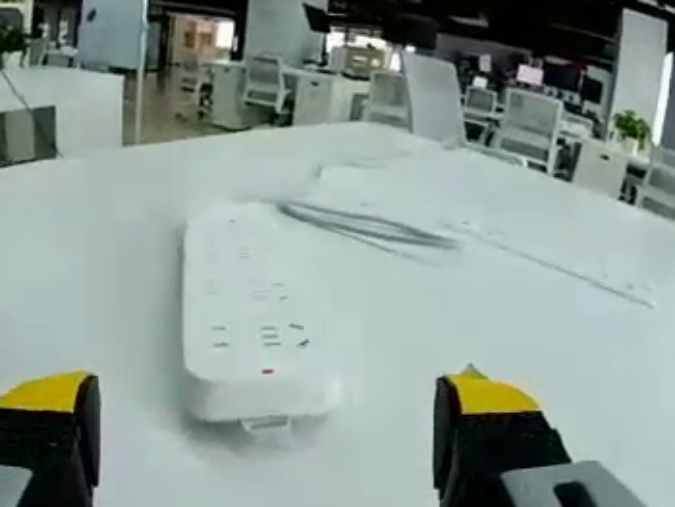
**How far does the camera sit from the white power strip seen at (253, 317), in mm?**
199 millimeters

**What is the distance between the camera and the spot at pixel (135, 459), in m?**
0.145 meters

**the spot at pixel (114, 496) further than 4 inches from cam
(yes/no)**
Yes

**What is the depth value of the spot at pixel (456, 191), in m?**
0.624 meters

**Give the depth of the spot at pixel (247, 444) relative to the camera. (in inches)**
6.7 inches

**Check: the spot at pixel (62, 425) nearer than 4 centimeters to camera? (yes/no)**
No

